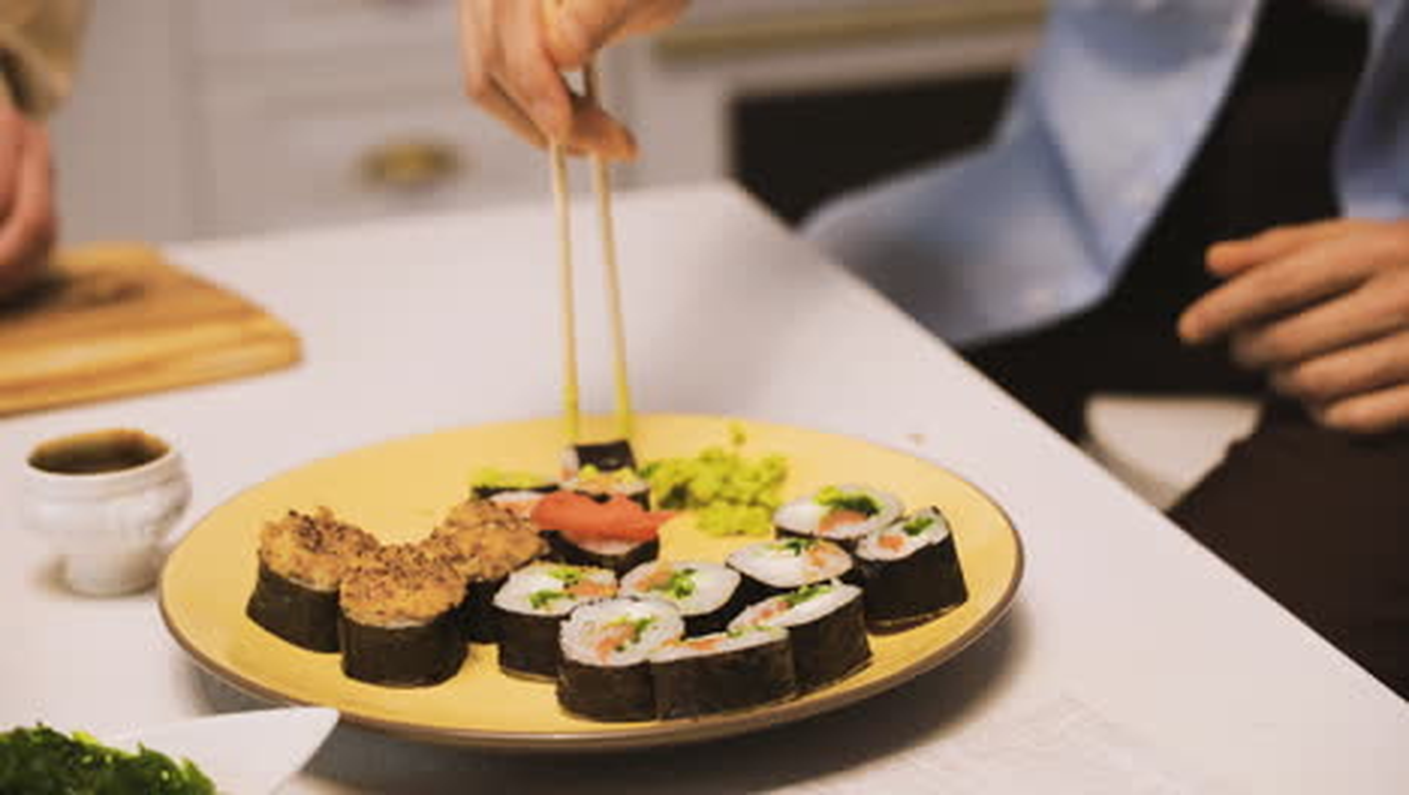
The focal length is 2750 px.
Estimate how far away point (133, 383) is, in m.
1.13
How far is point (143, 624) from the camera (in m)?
0.92
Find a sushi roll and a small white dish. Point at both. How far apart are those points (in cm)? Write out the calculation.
Sushi roll: pixel (305, 576), depth ~ 86.1 cm
Small white dish: pixel (106, 504), depth ~ 92.3 cm
Difference in the image plane ~ 7.8 cm
Depth difference = 92.3 - 86.1 = 6.2 cm
Total distance = sqrt(difference in the image plane**2 + depth difference**2) = sqrt(7.8**2 + 6.2**2) = 10.0 cm
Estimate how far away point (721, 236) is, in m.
1.34
